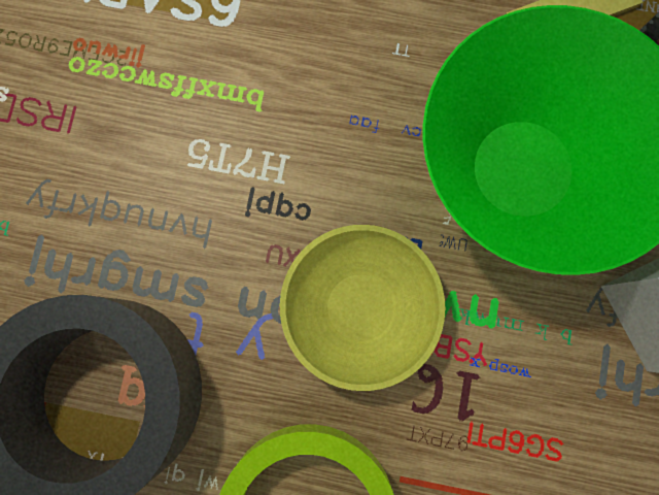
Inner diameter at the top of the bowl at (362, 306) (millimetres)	85 mm
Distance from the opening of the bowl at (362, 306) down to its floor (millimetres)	25 mm
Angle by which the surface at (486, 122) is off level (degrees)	57°
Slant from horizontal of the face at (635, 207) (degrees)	57°
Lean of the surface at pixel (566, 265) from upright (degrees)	33°
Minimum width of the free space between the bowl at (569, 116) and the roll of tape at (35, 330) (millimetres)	157 mm
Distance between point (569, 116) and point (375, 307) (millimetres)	160 mm
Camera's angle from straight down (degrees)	8°
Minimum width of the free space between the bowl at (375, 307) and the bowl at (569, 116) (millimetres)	34 mm
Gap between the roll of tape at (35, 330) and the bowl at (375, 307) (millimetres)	56 mm
